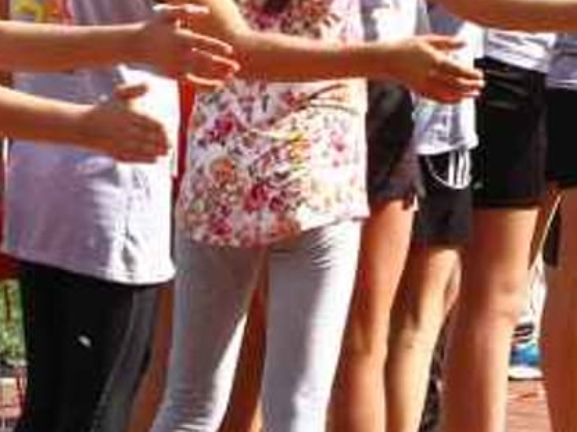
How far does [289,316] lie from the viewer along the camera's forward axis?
664cm

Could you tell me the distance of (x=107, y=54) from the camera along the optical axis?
18.4 ft

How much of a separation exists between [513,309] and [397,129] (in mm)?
1022

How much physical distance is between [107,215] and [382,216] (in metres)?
0.99

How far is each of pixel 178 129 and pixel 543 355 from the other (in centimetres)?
189

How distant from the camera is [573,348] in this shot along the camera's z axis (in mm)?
8166

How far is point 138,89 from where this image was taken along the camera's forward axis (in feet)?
17.8

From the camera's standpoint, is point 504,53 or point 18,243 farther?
point 504,53

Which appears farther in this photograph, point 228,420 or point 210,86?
point 228,420

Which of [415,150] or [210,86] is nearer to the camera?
[210,86]

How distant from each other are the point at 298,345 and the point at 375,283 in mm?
513

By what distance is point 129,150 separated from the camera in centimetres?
543

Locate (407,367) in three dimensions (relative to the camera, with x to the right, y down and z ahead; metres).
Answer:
(0.26, 0.33, 7.61)

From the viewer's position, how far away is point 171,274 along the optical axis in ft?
21.1

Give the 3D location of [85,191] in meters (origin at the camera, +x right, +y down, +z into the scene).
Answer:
(-0.36, -0.04, 6.21)

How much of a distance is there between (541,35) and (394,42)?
65.6 inches

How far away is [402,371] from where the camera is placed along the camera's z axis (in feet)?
25.0

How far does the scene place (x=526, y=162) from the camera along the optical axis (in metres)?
7.87

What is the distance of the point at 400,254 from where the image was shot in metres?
7.16

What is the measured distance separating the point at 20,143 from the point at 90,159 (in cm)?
15

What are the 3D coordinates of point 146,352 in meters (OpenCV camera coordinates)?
(-0.26, 0.25, 6.47)
